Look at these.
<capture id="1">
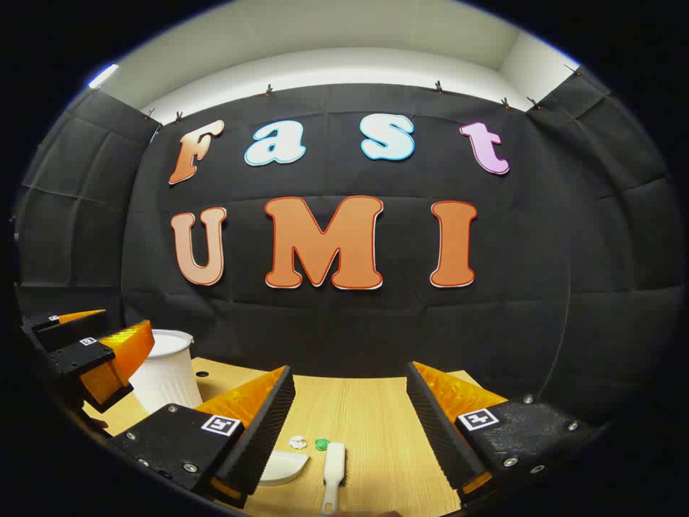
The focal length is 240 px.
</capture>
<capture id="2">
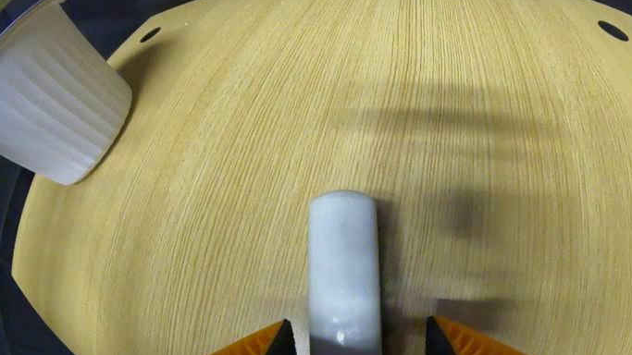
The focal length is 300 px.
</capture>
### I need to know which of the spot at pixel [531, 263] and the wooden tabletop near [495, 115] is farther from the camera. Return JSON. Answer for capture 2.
{"answer": "wooden tabletop near [495, 115]"}

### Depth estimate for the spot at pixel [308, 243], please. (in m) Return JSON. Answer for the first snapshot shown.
{"answer_m": 0.723}

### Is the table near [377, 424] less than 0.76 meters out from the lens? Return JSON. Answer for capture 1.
{"answer": true}

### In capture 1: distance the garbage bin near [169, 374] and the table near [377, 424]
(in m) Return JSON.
{"answer_m": 0.512}

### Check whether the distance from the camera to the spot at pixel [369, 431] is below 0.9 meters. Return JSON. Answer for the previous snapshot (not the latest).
{"answer": true}

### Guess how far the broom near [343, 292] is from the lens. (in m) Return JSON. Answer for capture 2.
{"answer_m": 0.139}

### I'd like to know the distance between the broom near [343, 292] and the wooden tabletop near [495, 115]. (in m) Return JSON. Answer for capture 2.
{"answer_m": 0.189}

